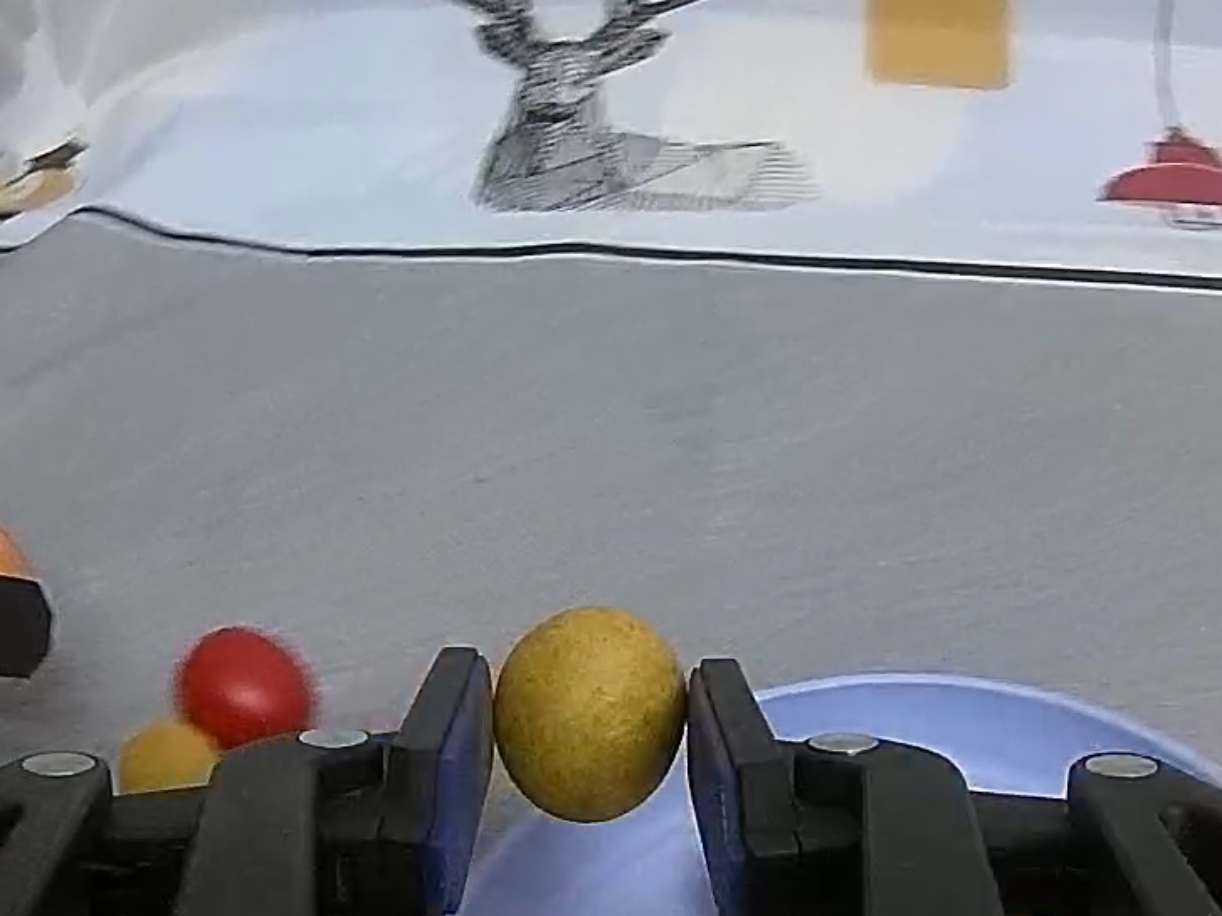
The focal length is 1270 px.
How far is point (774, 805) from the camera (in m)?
0.100
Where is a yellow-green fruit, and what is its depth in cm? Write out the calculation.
Pixel: (589, 701)
Opposite edges: (588, 609), (588, 822)
Apparent size = 822 − 609 = 213 px
Real size ≈ 2.4 cm
Depth = focal length × real size / apparent size = 1270 × 2.4 / 213 = 14.3 cm
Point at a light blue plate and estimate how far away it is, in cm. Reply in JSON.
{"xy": [562, 898], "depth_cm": 25.0}
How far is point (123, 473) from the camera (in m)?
0.365
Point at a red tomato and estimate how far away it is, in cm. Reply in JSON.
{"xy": [244, 686], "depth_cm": 28.4}
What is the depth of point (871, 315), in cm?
40.6
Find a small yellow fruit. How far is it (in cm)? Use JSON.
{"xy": [168, 753], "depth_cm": 26.9}
